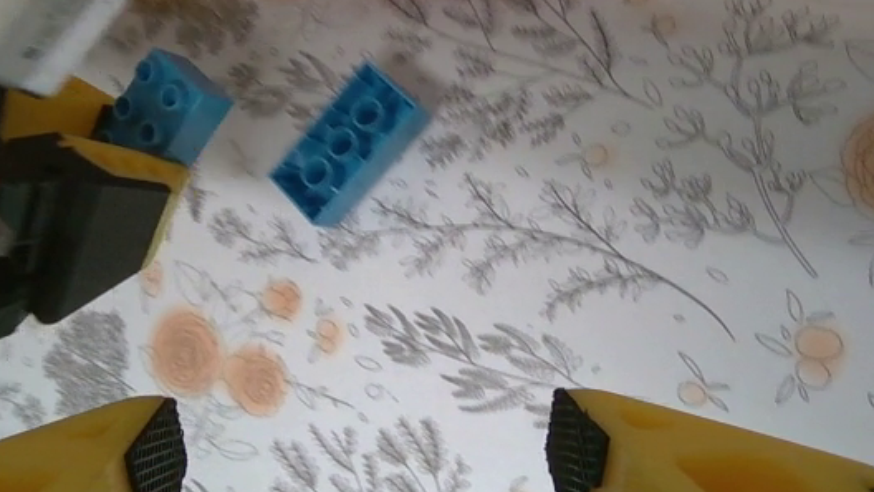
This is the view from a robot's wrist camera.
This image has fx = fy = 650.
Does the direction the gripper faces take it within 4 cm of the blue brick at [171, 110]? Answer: No
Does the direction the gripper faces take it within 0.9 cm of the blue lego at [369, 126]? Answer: No
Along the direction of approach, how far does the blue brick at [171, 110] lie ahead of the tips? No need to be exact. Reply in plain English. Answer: Something like 15 cm.
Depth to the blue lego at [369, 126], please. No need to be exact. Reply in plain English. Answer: 26 cm or so.
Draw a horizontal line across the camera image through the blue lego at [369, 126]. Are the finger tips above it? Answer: No.
